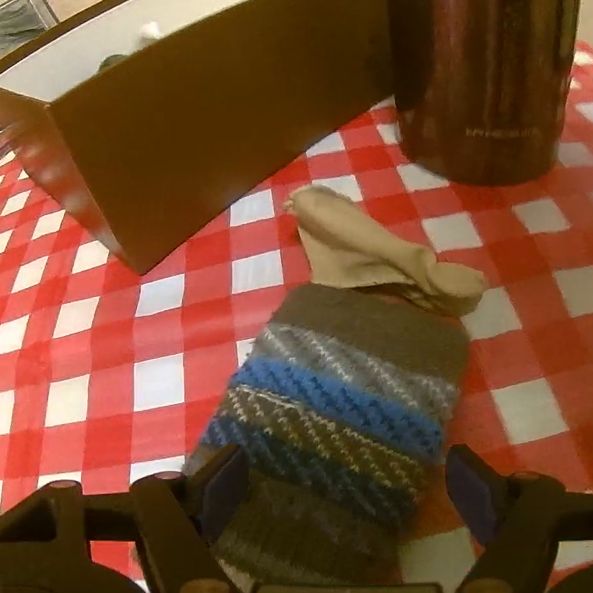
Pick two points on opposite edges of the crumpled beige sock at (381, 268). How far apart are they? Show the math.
Real size ≈ 8.9 cm
Endpoints: (295, 220), (464, 315)
Apparent size = √((464 − 295)² + (315 − 220)²) = 194 px
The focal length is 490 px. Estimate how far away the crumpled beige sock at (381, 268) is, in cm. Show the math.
Distance from the camera = focal length × real size / apparent size = 490 × 8.9 / 194 = 22.5 cm
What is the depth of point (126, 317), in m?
0.245
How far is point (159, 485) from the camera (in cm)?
9.2
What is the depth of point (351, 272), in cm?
22.2
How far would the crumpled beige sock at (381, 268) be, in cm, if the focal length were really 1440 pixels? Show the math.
Distance from the camera = focal length × real size / apparent size = 1440 × 8.9 / 194 = 66.1 cm
